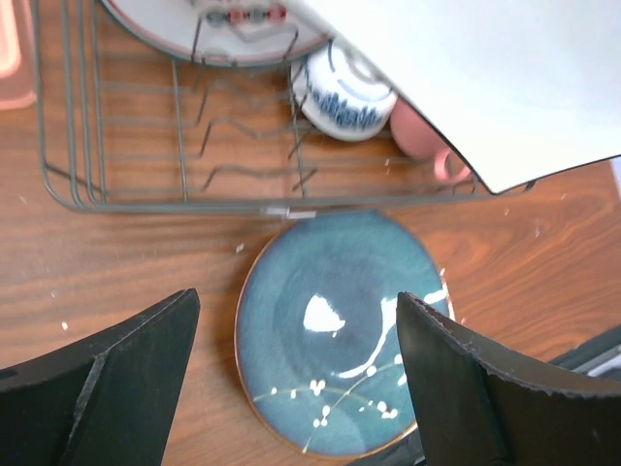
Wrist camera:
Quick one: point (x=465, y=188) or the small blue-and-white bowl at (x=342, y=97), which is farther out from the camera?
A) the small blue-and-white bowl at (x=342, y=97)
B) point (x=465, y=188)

B

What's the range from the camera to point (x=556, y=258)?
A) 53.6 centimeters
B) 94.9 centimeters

A

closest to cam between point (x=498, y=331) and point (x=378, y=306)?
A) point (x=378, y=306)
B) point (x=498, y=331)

A

